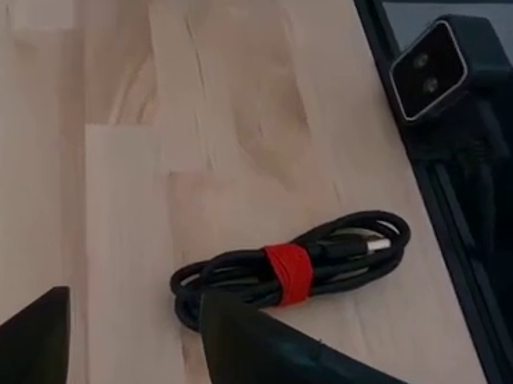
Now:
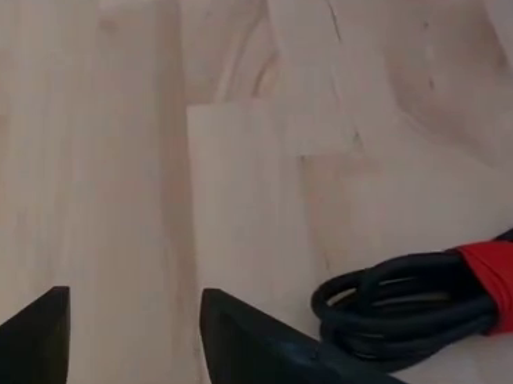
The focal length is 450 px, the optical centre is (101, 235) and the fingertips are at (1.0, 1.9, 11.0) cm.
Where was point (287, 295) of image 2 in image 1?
[152, 280]
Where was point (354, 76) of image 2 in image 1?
[211, 116]
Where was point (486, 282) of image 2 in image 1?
[277, 271]
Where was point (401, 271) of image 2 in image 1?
[229, 262]
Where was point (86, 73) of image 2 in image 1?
[0, 85]
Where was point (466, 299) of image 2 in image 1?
[267, 281]
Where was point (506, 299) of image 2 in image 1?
[287, 282]
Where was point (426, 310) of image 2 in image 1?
[243, 289]
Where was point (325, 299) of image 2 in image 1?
[180, 280]
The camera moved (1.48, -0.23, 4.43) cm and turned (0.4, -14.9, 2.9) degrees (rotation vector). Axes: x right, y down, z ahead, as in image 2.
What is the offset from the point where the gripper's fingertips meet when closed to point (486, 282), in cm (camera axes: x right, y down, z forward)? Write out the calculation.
Same point in image 1: (277, 271)
Lens distortion: too large to triangulate
Estimated depth ≈ 14.0 cm
Right of the camera ≈ 12.2 cm
Down from the camera ≈ 1.5 cm
Offset = (right, down, depth) - fingertips = (12.2, 1.5, 14.0) - (1.0, 1.9, 11.0) = (11.2, -0.4, 3.0) cm
Would the fingertips close on that exact spot? no
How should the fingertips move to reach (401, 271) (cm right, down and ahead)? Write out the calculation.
Same point in image 1: (229, 262)
Lens distortion: small, but the point shifts too little to triangulate reliably
Estimated depth ≈ 15.2 cm
Right of the camera ≈ 10.3 cm
Down from the camera ≈ 1.2 cm
Offset = (right, down, depth) - fingertips = (10.3, 1.2, 15.2) - (1.0, 1.9, 11.0) = (9.3, -0.7, 4.2) cm
Would the fingertips close on that exact spot? no
